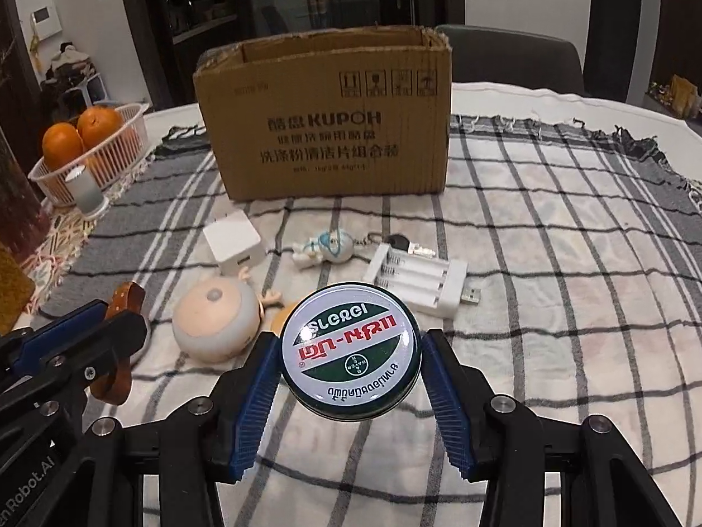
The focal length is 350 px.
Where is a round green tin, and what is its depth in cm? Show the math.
Location: (349, 341)
Opposite edges: (281, 351), (420, 351)
Apparent size = 420 - 281 = 139 px
Real size: about 4.6 cm
Depth = focal length * real size / apparent size = 350 * 4.6 / 139 = 11.6 cm
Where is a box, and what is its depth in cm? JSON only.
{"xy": [324, 112], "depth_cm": 28.4}
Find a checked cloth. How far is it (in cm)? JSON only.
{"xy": [616, 306], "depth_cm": 22.5}
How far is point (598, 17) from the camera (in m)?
1.909
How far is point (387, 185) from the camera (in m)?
0.338
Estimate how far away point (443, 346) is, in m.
0.105
